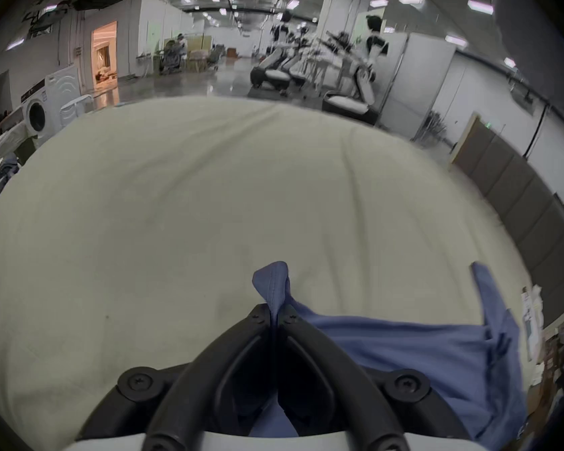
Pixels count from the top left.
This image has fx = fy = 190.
> What's the depth to the point at x=343, y=177? A rough figure will do.
Roughly 317 mm
> The point at x=162, y=168 is how far from the camera? A rough figure will do.
Roughly 240 mm
> Distance from camera to the point at x=273, y=221 minus distance to the point at x=195, y=228: what is it? A rough figure will do.
Roughly 30 mm
> distance camera the point at x=121, y=254
A rough figure will do.
Roughly 144 mm
